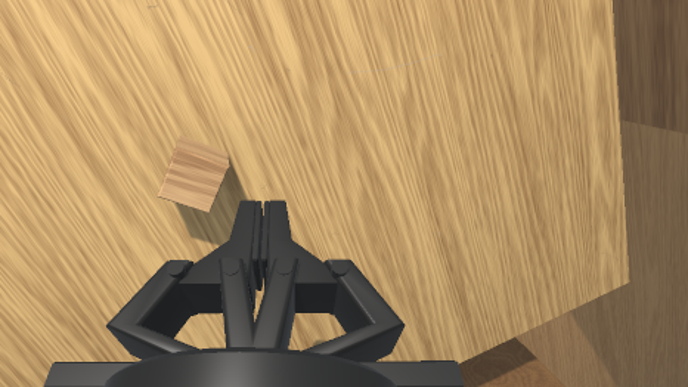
Which side of the fingers is the block on, and how far over? Use centimeters. Return JSON. Use signs: + is right.
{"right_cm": -4}
gripper has to go left to reach the spot at pixel (402, 340)? Return JSON.
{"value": false}
Project the fingertip-to-block vector onto the approach axis: how long is it? Use centimeters. Return JSON.
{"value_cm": 5}
